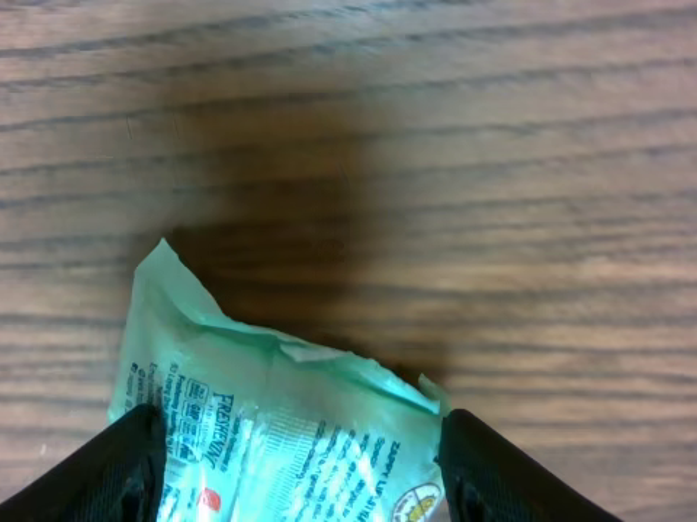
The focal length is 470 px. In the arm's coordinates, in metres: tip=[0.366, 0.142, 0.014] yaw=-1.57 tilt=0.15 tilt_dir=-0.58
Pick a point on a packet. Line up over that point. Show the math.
Packet: pixel (304, 432)
Where the gripper would land: (307, 431)
Gap right in the picture ~ -0.001 m
Gap up in the picture ~ 0.000 m
Picture right, in the arm's axes = (cos(yaw), sin(yaw)) = (cos(-1.57), sin(-1.57)) = (0.001, -1.000)
Picture up, in the arm's axes = (-sin(yaw), cos(yaw)) = (1.000, 0.001)
Move = gap right * picture right + gap up * picture up = -0.001 * (0.001, -1.000) + 0.000 * (1.000, 0.001) = (0.000, 0.001) m
Target = tip + move = (0.366, 0.142) + (0.000, 0.001) = (0.366, 0.143) m
Length of the move = sqrt(0.000**2 + 0.001**2) = 0.001 m
Lined up already (within 0.02 m)? 0.001 < 0.02, so yes
